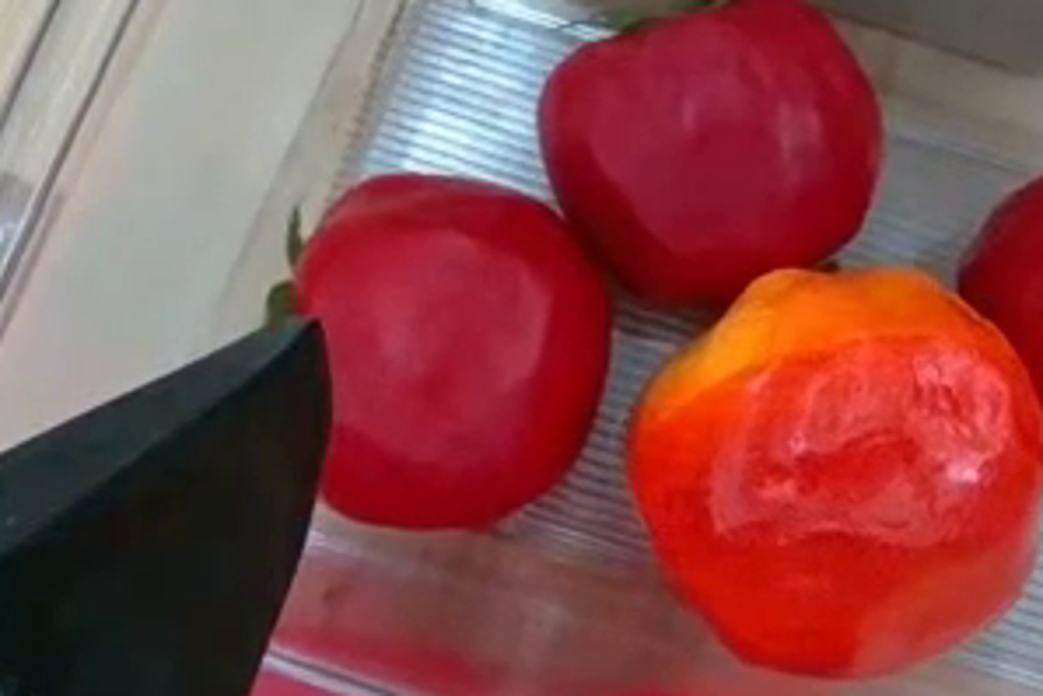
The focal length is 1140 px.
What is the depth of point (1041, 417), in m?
0.20
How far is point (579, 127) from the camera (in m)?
0.21
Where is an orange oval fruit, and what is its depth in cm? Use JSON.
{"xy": [838, 424], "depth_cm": 18.4}
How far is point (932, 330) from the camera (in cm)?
19.0
